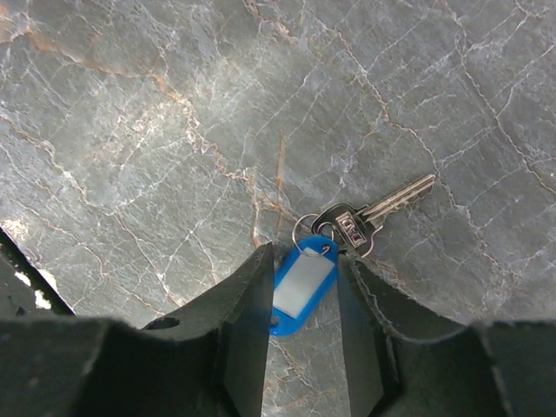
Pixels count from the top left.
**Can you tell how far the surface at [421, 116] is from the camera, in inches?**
6 inches

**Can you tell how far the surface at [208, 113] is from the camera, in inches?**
6 inches

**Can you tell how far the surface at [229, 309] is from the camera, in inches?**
3 inches

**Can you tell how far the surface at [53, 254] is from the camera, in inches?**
7 inches

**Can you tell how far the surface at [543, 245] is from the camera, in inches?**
6 inches

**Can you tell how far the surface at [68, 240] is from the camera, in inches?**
6 inches

